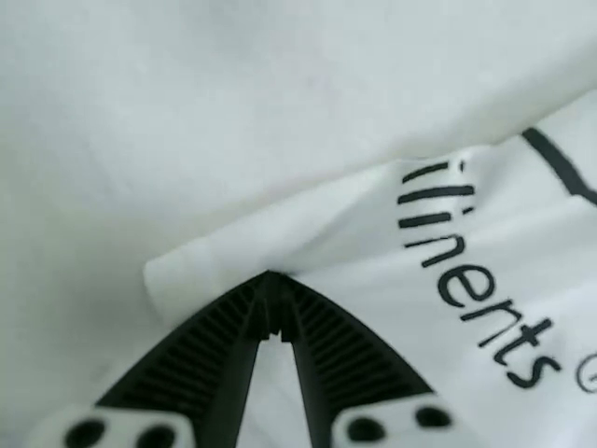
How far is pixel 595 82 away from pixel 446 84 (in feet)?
0.13

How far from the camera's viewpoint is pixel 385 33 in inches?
4.15

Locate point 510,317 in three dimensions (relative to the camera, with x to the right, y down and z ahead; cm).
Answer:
(7.6, 3.4, 14.6)

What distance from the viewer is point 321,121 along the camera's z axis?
0.11 metres

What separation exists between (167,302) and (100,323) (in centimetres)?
2.3

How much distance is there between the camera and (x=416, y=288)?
0.470 ft

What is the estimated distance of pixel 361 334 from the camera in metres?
0.10

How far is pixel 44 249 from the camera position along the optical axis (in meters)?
0.12

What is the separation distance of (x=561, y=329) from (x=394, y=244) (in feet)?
0.22

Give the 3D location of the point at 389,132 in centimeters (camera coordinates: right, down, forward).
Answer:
(2.8, -2.4, 11.7)

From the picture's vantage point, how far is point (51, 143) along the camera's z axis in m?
0.11

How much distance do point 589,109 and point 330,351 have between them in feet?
0.32

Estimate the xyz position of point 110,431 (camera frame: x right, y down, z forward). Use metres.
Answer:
(-0.029, 0.035, 0.070)

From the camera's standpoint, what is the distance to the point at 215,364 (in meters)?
0.09

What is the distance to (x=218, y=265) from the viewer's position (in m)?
0.13

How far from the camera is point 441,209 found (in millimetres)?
130

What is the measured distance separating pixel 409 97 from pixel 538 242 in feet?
0.21

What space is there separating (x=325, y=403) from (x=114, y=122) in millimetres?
85
